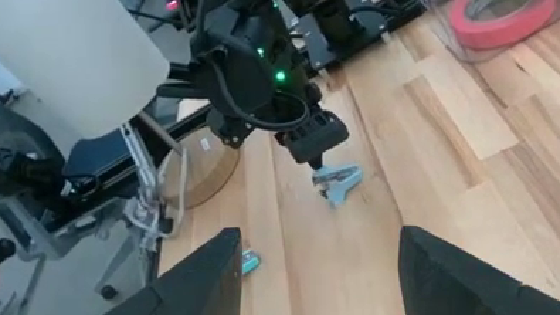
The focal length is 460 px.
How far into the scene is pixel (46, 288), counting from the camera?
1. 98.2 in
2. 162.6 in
1

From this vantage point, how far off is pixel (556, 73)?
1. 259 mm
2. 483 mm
2

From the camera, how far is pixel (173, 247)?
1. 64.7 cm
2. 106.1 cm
1

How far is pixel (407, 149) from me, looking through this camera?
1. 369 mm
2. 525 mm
2

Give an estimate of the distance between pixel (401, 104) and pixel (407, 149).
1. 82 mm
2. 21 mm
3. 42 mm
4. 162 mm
1

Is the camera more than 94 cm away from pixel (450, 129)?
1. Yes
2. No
2

